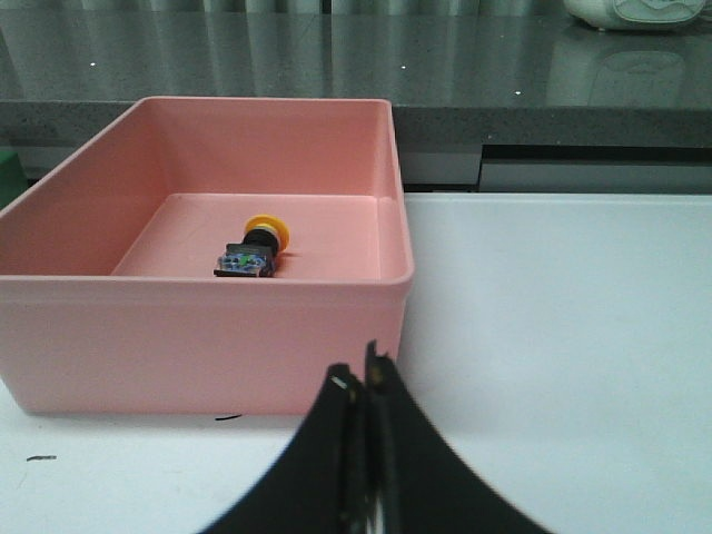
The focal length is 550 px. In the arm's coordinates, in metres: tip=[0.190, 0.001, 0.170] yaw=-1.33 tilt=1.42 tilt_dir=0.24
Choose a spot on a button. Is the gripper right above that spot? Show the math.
Button: pixel (255, 246)
Going straight down, the gripper lands: below the picture
Error right in the picture ~ -0.081 m
Error up in the picture ~ 0.289 m
Picture right, in the arm's axes = (cos(yaw), sin(yaw)) = (cos(-1.33), sin(-1.33)) = (0.238, -0.971)
Picture up, in the arm's axes = (-sin(yaw), cos(yaw)) = (0.971, 0.238)
Move = error right * picture right + error up * picture up = -0.081 * (0.238, -0.971) + 0.289 * (0.971, 0.238) = (0.261, 0.147) m
New position = tip + move = (0.190, 0.001) + (0.261, 0.147) = (0.451, 0.148) m
Distance to move = sqrt(0.261**2 + 0.147**2) = 0.300 m
Lined up (within 0.02 m)? 0.300 >= 0.02, so no
